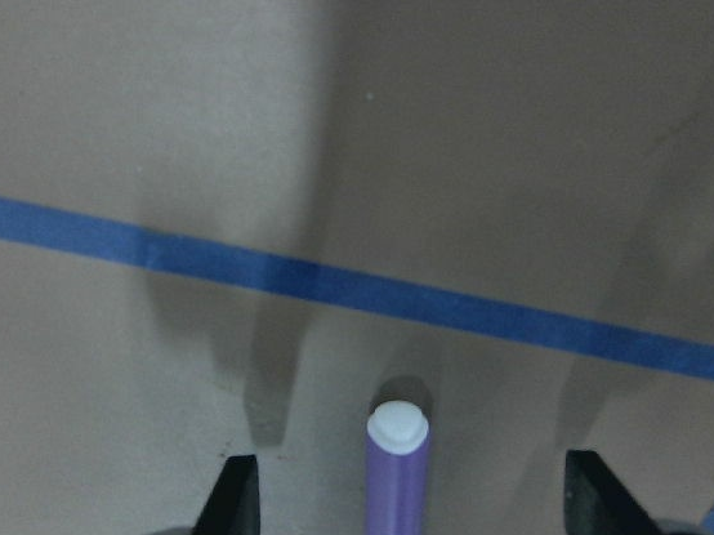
Depth estimate for the point at (340, 466), please. Roughly is fine.
6 inches
Using depth, how far is the point at (84, 530) from the point at (517, 98)? Roughly is fine.
6 inches
From the camera's point of view, is the point at (129, 97) or the point at (84, 530) farther away?
The point at (84, 530)
Could you estimate how far the point at (150, 361) is from the camera? Roughly is fine.
6 inches
Give an estimate of the distance between the point at (527, 191) and the point at (129, 97). Roughly is fine.
3 inches
Camera-to-point at (531, 267) range? Roughly is fine.
5 inches
